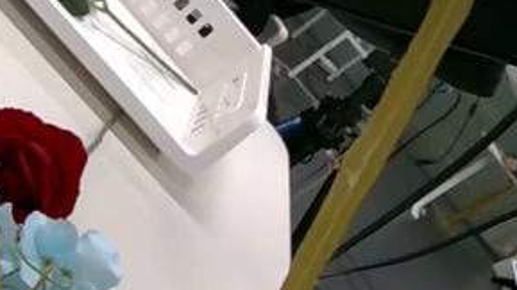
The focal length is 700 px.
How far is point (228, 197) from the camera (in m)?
0.84
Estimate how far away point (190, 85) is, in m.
0.96
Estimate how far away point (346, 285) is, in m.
3.20
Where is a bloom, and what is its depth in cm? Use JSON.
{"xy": [29, 162], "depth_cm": 47.7}
